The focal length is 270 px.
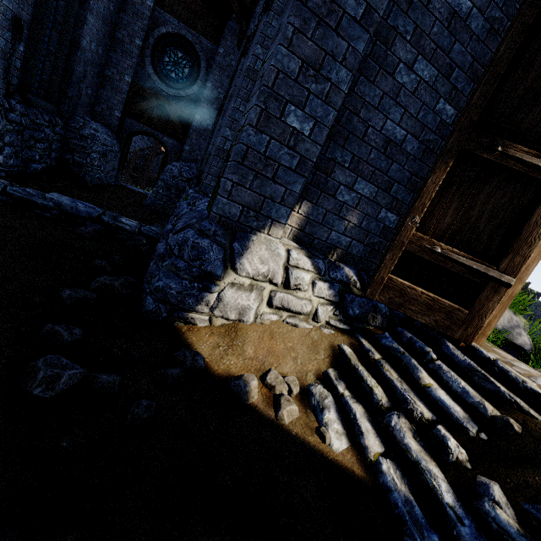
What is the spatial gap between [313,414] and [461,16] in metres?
4.73

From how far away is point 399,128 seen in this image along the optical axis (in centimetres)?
343

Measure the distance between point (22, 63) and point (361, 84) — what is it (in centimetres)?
858

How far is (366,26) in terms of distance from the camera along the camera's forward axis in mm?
2662

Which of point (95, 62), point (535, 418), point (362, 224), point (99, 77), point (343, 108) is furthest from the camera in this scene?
point (99, 77)

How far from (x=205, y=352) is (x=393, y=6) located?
415 centimetres

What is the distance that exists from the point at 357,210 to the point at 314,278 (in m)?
1.13

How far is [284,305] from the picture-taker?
3.11 m

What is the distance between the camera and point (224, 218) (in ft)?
9.53

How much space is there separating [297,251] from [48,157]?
9480 mm

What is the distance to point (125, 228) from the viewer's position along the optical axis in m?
4.75

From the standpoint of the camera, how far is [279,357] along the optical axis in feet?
9.45

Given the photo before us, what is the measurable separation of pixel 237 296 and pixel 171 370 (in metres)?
0.98

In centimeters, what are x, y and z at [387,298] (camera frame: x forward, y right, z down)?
(328, 142, 34)

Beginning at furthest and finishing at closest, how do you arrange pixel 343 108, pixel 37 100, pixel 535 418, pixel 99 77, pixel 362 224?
pixel 99 77 → pixel 37 100 → pixel 362 224 → pixel 343 108 → pixel 535 418

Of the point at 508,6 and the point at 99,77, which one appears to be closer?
the point at 508,6

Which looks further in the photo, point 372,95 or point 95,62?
point 95,62

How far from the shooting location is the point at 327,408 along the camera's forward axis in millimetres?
2521

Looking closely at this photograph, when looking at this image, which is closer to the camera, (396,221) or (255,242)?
(255,242)

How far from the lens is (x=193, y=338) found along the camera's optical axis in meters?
2.65

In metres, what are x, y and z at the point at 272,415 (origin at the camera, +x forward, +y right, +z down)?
(2.25, 0.02, 1.20)

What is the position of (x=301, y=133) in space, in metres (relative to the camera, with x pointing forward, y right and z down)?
(2.83, 0.32, -1.43)

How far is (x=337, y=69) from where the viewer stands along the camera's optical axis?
8.93 ft
